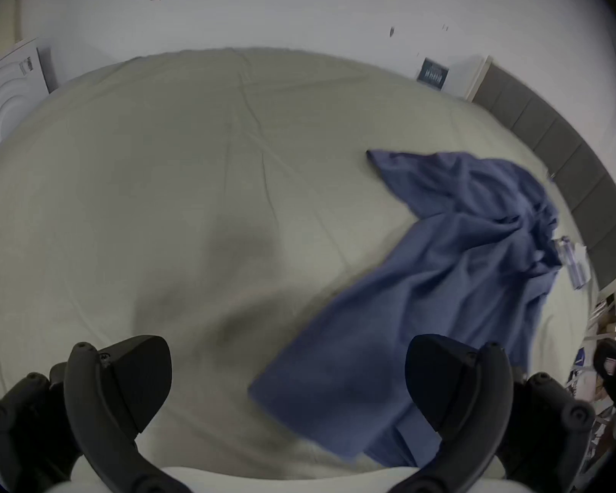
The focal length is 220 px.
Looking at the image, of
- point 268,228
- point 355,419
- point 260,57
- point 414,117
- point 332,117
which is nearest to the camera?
point 355,419

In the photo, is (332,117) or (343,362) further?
(332,117)

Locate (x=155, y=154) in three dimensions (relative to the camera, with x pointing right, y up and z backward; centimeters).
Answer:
(-14.6, 8.8, -16.1)

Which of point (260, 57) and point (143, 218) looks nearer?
point (143, 218)

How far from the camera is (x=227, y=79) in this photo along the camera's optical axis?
0.27 meters

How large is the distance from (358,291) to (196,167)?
0.16 metres

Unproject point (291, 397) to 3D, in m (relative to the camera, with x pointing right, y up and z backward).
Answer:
(-0.007, -0.080, -0.097)

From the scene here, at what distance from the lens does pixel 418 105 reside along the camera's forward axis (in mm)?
332

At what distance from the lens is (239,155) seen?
0.17 m

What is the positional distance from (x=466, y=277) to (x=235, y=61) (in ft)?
1.80

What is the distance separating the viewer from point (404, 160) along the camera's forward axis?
0.21m

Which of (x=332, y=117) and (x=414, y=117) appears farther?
(x=414, y=117)

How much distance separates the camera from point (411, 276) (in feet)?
0.47

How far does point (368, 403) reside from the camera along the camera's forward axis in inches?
3.95

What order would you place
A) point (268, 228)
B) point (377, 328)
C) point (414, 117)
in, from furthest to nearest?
1. point (414, 117)
2. point (268, 228)
3. point (377, 328)

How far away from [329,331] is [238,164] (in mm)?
147

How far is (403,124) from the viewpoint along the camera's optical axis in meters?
0.26

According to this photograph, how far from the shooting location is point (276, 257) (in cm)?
13.5

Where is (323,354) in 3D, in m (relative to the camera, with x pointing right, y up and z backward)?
(0.009, -0.060, -0.112)

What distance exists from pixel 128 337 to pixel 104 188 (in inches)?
5.48

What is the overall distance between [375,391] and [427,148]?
0.28 m

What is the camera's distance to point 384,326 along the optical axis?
4.89 inches

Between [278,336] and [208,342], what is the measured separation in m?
0.04
